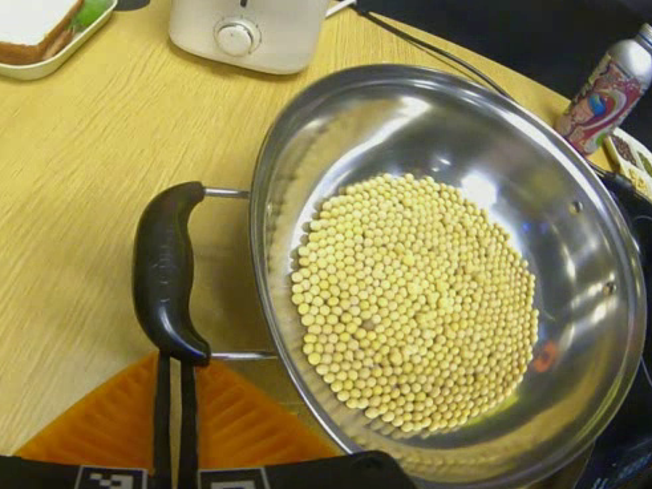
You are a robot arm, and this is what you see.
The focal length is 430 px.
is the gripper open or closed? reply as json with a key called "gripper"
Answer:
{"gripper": "closed"}
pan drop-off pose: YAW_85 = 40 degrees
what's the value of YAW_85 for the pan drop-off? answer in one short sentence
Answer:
YAW_85 is 40 degrees.
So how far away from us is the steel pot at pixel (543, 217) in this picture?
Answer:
30.2 cm
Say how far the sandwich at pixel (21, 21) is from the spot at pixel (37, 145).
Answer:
12.0 cm
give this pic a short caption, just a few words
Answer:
steel pan of yellow beans on a wooden counter
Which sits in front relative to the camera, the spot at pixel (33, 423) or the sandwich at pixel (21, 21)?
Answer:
The spot at pixel (33, 423)
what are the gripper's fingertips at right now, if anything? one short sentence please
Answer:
the fingertips are at the lower end of the black handle on the metal pan.
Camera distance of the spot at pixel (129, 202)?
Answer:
20.9 cm
